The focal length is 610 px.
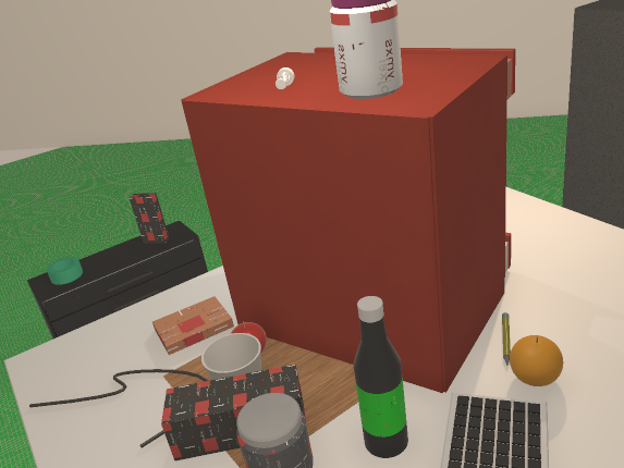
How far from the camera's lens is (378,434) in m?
0.781

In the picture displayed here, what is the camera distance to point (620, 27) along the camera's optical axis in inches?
85.29

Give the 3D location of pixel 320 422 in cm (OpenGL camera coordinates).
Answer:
(1.3, -27.1, -87.1)

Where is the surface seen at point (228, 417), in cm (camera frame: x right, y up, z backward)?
(-11.3, -24.7, -82.3)

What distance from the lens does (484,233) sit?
91.3 cm

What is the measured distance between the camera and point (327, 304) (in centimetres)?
93.1

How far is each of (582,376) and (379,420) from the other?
328mm

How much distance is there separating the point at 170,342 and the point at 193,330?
0.044 m

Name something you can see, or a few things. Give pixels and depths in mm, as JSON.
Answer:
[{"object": "box", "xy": [192, 324], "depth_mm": 1093}, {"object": "jar", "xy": [366, 41], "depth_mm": 736}]

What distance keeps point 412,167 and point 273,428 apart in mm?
361

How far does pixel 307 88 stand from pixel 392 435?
1.596 feet

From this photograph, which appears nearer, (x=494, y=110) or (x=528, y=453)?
(x=528, y=453)

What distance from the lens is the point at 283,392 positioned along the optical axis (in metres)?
0.831

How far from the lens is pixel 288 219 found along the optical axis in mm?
889

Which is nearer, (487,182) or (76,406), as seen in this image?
(487,182)

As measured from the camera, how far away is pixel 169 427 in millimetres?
820

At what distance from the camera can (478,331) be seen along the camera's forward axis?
97.4 centimetres
